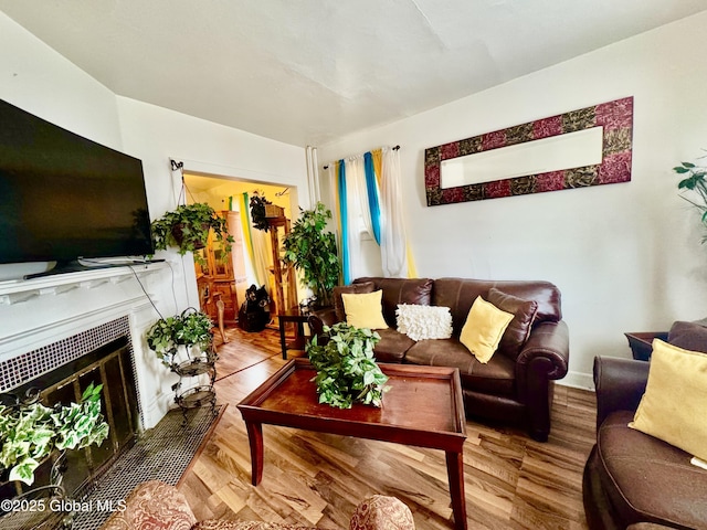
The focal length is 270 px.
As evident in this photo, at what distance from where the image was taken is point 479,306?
2.13 metres

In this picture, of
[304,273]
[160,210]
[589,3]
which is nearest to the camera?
[589,3]

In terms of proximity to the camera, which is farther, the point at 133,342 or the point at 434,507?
the point at 133,342

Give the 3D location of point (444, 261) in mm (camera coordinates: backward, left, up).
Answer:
(-2846, -949, 40)

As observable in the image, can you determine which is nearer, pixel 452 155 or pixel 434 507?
pixel 434 507

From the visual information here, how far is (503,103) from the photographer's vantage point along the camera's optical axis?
7.81 ft

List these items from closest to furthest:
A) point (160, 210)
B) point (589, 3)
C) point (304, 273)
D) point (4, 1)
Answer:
point (4, 1)
point (589, 3)
point (160, 210)
point (304, 273)

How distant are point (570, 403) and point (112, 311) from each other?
330cm

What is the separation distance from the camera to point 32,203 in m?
1.26

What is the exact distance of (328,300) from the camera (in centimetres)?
349

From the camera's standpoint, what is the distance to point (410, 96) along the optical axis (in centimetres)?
246

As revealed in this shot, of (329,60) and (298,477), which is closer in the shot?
(298,477)

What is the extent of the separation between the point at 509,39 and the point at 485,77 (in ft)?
1.52

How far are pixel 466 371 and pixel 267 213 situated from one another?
2937mm

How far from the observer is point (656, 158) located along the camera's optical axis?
1.90 meters

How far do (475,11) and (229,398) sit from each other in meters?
3.33

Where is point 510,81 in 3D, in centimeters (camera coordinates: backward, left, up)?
(-232, -134, 156)

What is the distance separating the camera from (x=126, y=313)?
6.22ft

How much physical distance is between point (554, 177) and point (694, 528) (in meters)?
2.16

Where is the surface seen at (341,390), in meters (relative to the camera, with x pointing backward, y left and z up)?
(-1.51, 0.06, -0.69)

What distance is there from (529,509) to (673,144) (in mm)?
2438

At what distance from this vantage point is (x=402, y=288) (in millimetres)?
2727

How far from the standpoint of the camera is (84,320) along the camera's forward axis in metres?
1.61
